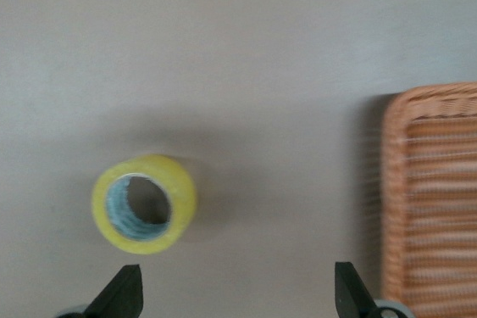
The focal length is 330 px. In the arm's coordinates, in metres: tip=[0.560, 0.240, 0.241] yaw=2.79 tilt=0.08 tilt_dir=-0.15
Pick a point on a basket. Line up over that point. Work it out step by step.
Basket: at (455, 153)
Where the gripper would land: (265, 174)
Gap right in the image ≈ 0.219 m
Gap up in the image ≈ 0.025 m
Image right, in the arm's axes = (cos(yaw), sin(yaw)) = (cos(2.79), sin(2.79)) = (-0.939, 0.344)
Image up, in the arm's axes = (-sin(yaw), cos(yaw)) = (-0.344, -0.939)
Move = gap right × image right + gap up × image up = 0.219 × (-0.939, 0.344) + 0.025 × (-0.344, -0.939) = (-0.214, 0.052) m
Goal = tip + move = (0.560, 0.240) + (-0.214, 0.052) = (0.346, 0.292) m
Distance to move = √((-0.214)² + 0.052²) = 0.220 m
Already lined up (within 0.02 m)? 0.220 ≥ 0.02, so no
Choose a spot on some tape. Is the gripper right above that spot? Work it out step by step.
Tape: at (138, 237)
Where the gripper would land: (265, 174)
Gap right in the image ≈ -0.139 m
Gap up in the image ≈ -0.062 m
Image right, in the arm's axes = (cos(yaw), sin(yaw)) = (cos(2.79), sin(2.79)) = (-0.939, 0.344)
Image up, in the arm's axes = (-sin(yaw), cos(yaw)) = (-0.344, -0.939)
Move = gap right × image right + gap up × image up = -0.139 × (-0.939, 0.344) + (-0.062) × (-0.344, -0.939) = (0.152, 0.010) m
Goal = tip + move = (0.560, 0.240) + (0.152, 0.010) = (0.712, 0.250) m
Distance to move = √(0.152² + 0.010²) = 0.152 m
Lined up (within 0.02 m)? 0.152 ≥ 0.02, so no
